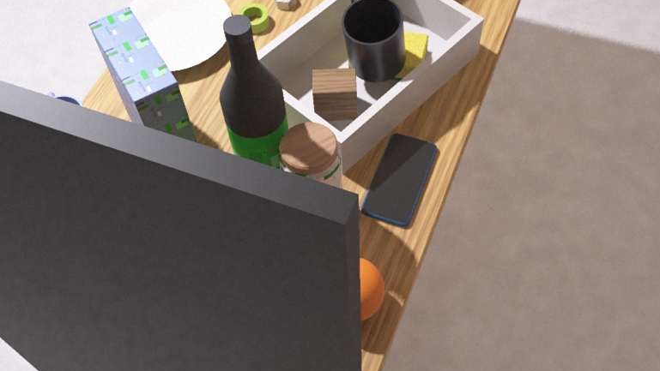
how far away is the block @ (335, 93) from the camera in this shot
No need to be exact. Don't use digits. Forty-one inches.
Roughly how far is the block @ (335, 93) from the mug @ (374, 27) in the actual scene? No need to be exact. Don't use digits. Five inches.
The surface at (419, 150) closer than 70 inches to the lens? Yes.
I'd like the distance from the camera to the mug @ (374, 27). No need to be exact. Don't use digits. Forty-three inches.
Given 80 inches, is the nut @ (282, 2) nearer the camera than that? Yes.
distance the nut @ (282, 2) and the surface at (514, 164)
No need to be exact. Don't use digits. Forty-two inches.
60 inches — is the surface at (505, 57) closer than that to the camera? No.
